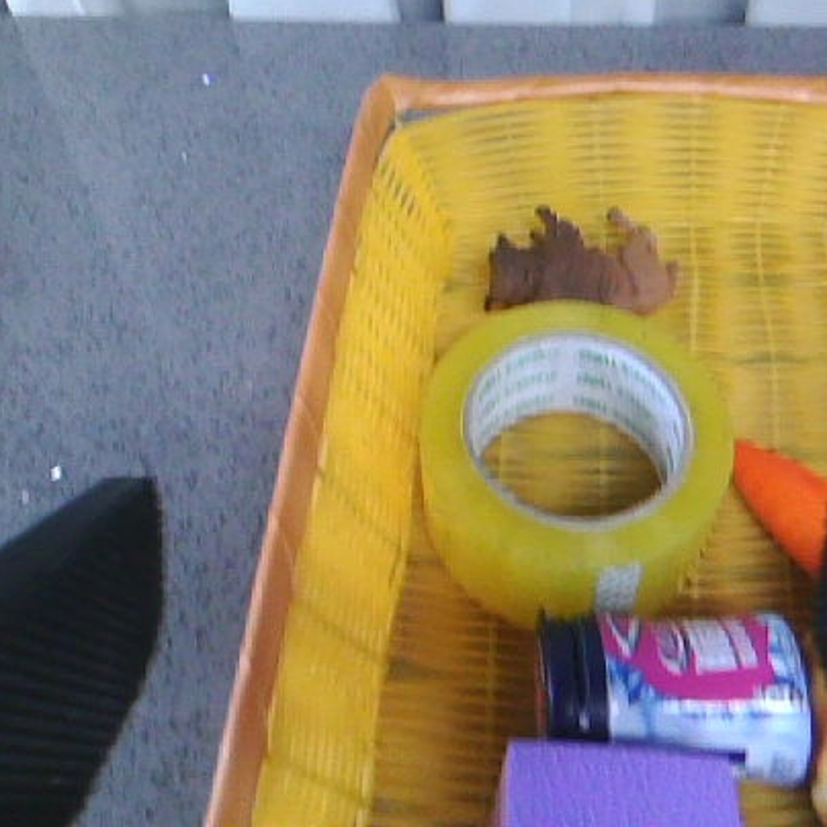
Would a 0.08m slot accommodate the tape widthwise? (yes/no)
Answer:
No.
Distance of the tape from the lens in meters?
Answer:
Approximately 0.387m.
